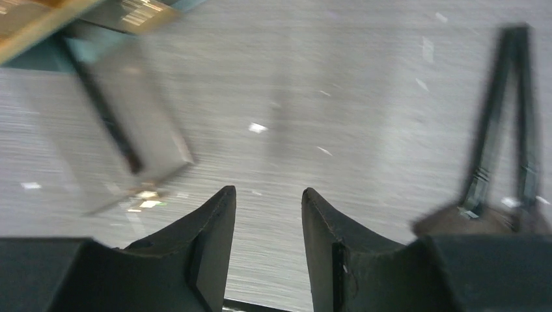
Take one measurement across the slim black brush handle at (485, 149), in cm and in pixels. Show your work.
Actual size ≈ 15.1 cm
Endpoints: (469, 216), (515, 29)
Size in the image = sqrt((515 - 469)^2 + (216 - 29)^2) = 193 px
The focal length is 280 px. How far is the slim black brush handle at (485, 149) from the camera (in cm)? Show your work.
Depth = focal length * actual size / size in the image = 280 * 15.1 / 193 = 21.9 cm
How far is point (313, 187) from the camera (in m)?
0.26
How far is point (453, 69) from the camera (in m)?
0.22
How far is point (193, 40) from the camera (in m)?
0.25
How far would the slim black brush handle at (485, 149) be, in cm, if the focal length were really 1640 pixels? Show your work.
Depth = focal length * actual size / size in the image = 1640 * 15.1 / 193 = 128.3 cm
